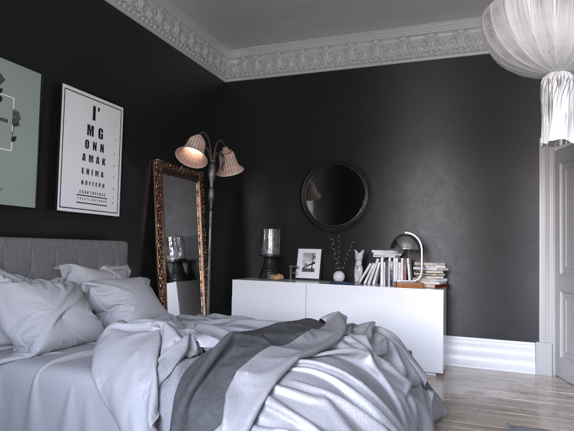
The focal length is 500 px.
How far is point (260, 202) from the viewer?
6.54 metres

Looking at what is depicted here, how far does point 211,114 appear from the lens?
21.2 ft

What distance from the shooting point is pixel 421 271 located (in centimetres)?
529

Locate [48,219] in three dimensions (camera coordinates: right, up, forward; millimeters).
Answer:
(-1930, 51, 4022)

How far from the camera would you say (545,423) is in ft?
12.3

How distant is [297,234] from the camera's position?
634 cm

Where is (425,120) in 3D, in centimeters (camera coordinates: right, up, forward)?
(163, 123, 584)

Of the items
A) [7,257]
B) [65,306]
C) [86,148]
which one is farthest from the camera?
[86,148]

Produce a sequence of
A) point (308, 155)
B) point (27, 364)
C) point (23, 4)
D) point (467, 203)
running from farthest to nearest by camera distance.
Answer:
point (308, 155)
point (467, 203)
point (23, 4)
point (27, 364)

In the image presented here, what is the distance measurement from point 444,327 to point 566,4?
140 inches

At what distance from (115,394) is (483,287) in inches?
170

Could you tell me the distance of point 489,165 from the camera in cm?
557

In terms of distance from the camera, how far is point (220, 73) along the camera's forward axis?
21.8 ft

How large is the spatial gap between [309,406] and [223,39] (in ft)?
17.4

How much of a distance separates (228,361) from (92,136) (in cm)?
280

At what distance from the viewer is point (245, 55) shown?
21.8 ft

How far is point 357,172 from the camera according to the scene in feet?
19.9

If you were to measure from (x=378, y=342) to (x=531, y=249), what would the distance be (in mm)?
2849

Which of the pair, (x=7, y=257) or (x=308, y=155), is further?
(x=308, y=155)

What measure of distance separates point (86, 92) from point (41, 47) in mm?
496

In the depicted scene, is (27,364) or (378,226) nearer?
(27,364)

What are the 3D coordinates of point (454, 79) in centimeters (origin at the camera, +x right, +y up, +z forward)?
(194, 169, 575)

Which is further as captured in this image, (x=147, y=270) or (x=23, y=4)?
(x=147, y=270)
